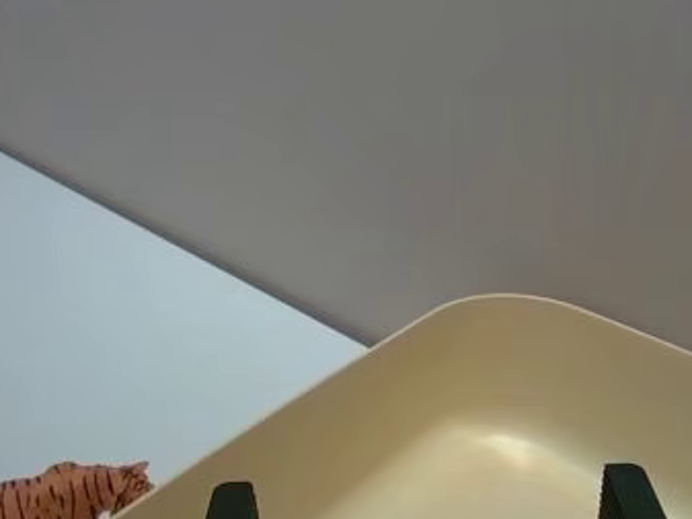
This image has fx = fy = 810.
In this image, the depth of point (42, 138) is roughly 62.2 centimeters.
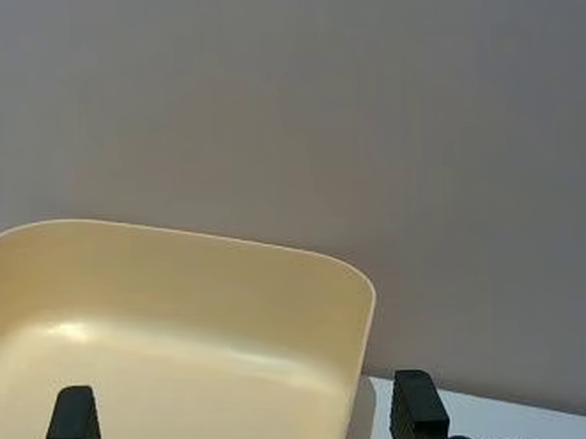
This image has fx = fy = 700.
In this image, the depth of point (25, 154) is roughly 45.9 centimeters.
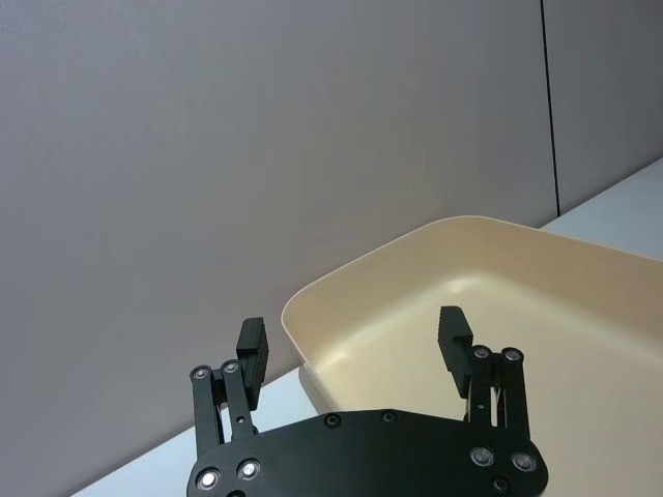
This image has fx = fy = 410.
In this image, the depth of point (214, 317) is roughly 36.5 centimeters.
